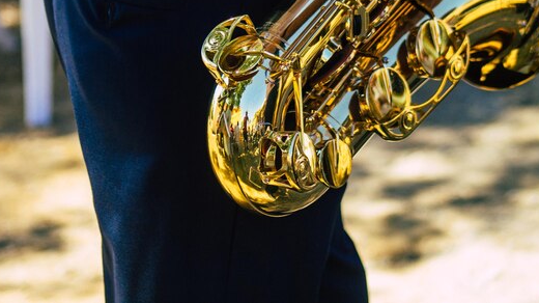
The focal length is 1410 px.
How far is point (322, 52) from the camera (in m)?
1.293
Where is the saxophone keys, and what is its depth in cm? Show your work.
Pixel: (431, 48)
Opposite edges: (426, 76), (437, 19)
Span in pixels = sqrt((437 - 426)**2 + (76 - 19)**2) = 58 px
Physical span ~ 5.6 cm
Depth = focal length * physical span / span in pixels = 1410 * 5.6 / 58 = 136.1 cm
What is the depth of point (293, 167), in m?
1.220
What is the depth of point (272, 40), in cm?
125.3
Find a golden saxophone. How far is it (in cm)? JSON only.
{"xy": [372, 63], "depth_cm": 134.2}
